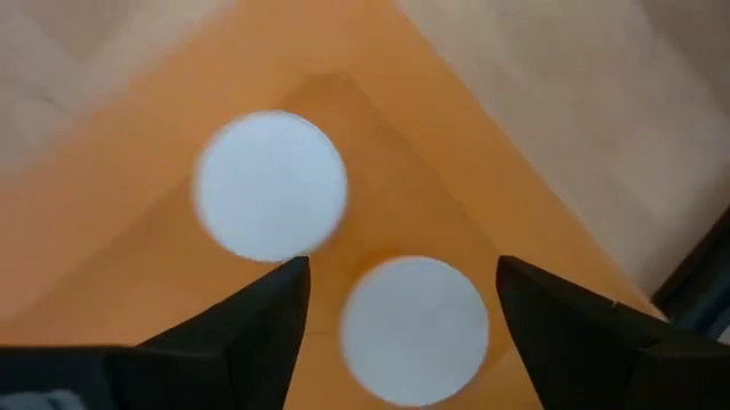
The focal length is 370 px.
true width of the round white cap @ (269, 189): 4 cm
